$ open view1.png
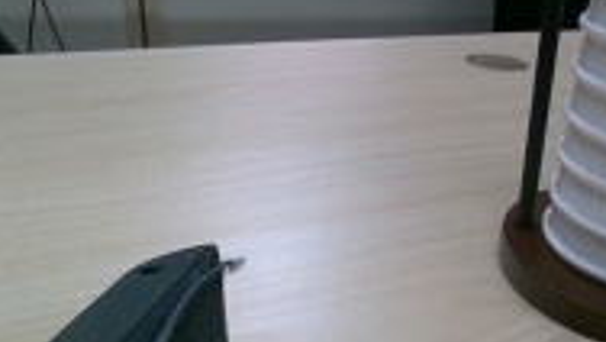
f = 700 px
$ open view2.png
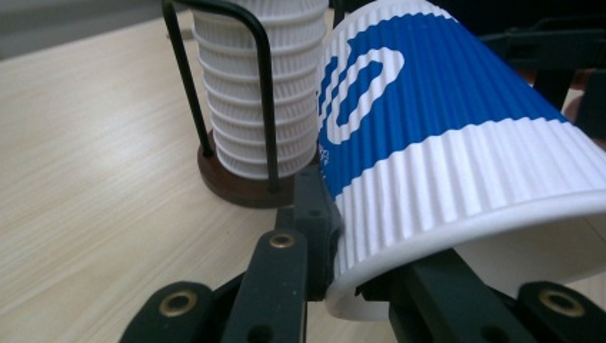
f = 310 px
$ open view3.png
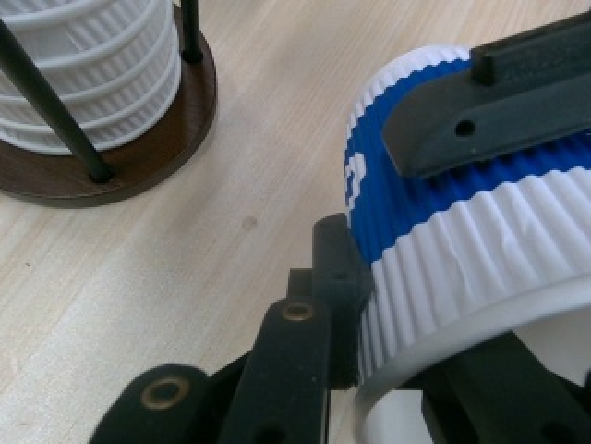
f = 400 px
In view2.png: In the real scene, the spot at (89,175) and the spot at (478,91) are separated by 0.263 meters, point to point.
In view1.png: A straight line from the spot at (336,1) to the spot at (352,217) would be 1.577 meters long.
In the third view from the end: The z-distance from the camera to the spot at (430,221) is 0.283 meters.
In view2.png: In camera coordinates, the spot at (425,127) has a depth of 0.065 meters.
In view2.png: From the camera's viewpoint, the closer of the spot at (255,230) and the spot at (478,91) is the spot at (478,91).
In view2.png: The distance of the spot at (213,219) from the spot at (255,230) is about 0.030 meters.
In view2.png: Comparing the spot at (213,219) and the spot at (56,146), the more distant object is the spot at (56,146).
